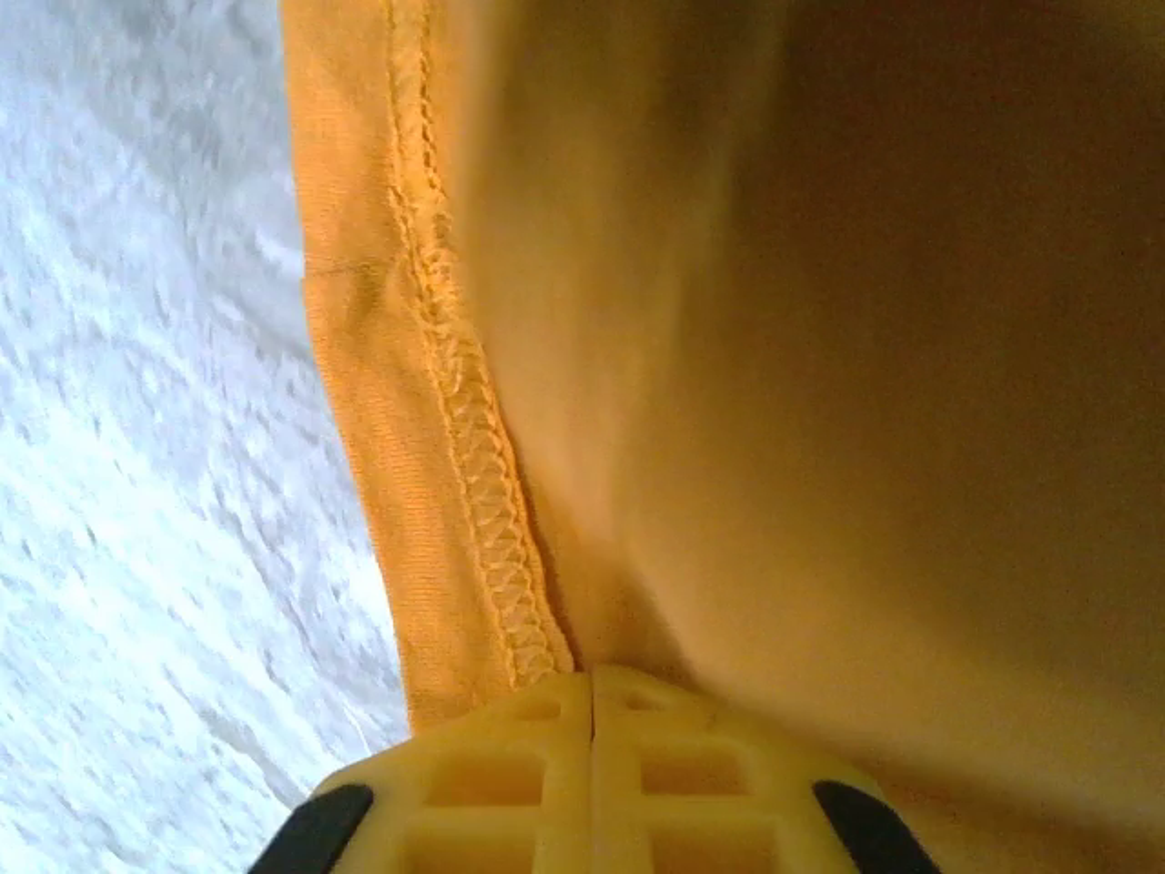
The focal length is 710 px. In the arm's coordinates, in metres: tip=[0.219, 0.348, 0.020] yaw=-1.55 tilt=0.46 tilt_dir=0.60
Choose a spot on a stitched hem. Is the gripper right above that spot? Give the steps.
Stitched hem: pixel (506, 563)
Spot straight below the gripper: (600, 694)
Offset right in the picture ≈ -0.011 m
Offset up in the picture ≈ 0.019 m
Picture right, in the arm's axes = (cos(yaw), sin(yaw)) = (cos(-1.55), sin(-1.55)) = (0.021, -1.000)
Picture up, in the arm's axes = (-sin(yaw), cos(yaw)) = (1.000, 0.021)
Move = offset right × picture right + offset up × picture up = -0.011 × (0.021, -1.000) + 0.019 × (1.000, 0.021) = (0.019, 0.011) m
Goal = tip + move = (0.219, 0.348) + (0.019, 0.011) = (0.238, 0.359) m
Length of the move = √(0.019² + 0.011²) = 0.022 m
Lined up (within 0.02 m)? 0.022 ≥ 0.02, so no
